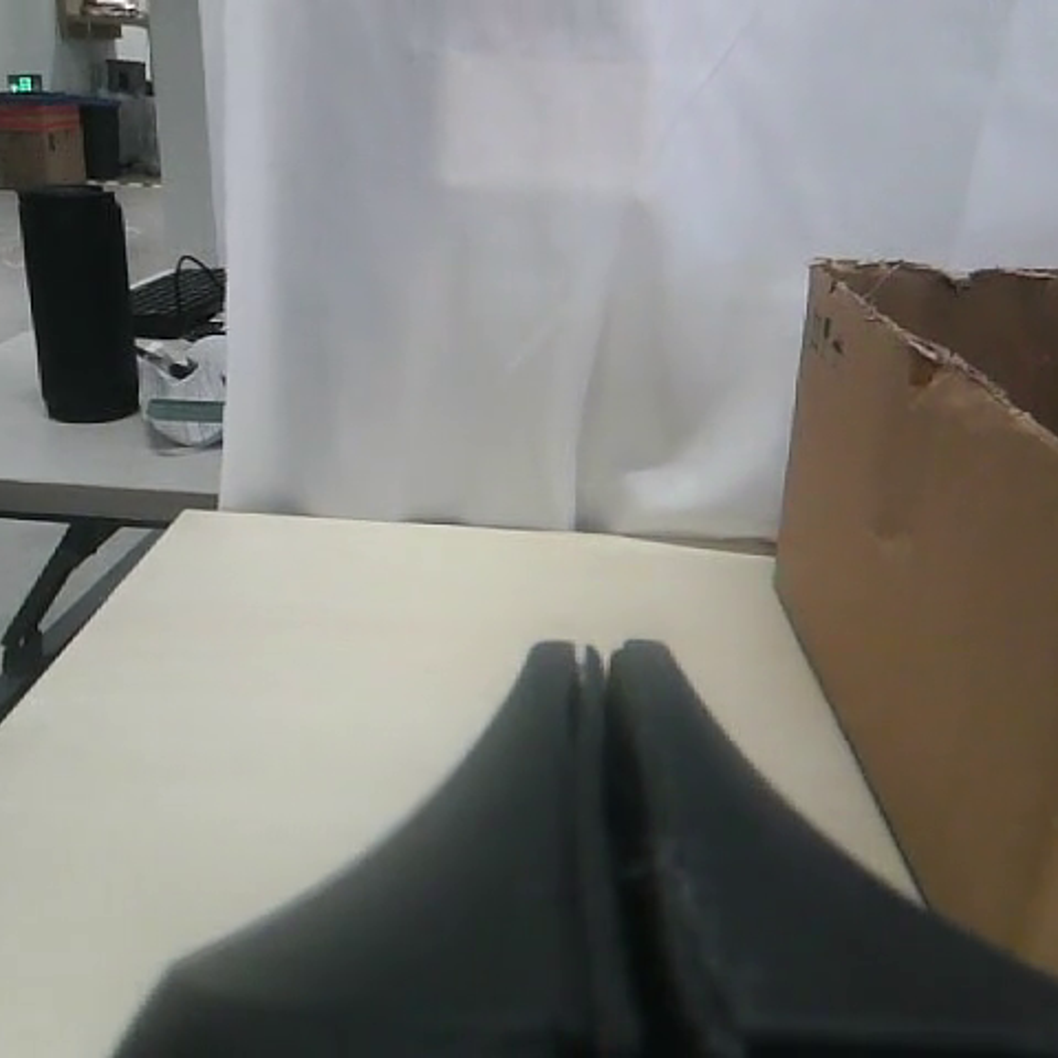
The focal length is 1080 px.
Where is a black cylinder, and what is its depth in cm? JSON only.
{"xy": [76, 243], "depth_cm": 79.6}
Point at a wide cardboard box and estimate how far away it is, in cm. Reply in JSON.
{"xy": [1050, 538], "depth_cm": 33.3}
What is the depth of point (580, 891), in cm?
7.0
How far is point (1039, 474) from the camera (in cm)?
33.8
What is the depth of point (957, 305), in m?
0.601
